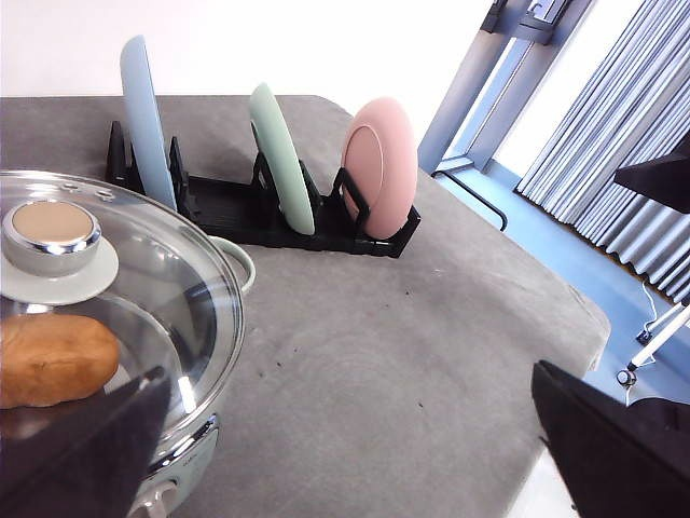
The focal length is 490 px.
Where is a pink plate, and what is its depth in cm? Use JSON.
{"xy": [381, 166], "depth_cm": 65.0}
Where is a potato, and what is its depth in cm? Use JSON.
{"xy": [54, 360], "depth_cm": 31.5}
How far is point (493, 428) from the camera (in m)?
0.569
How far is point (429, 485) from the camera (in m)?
0.477
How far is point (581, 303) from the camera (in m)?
0.904
